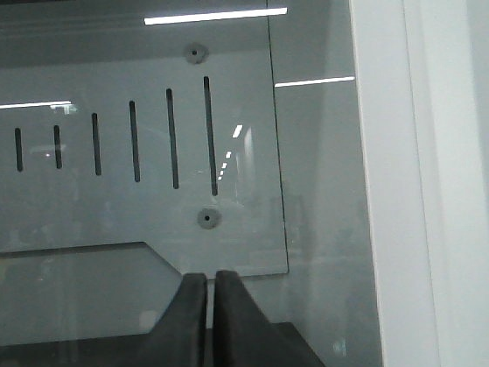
Operator: For alignment with the white frame post at pixel 419,211, is a left correction of the hand required?
Robot: No
Operator: Forward distance along the tool axis, fingertips to the white frame post at pixel 419,211? Measure in mm.
Robot: 192
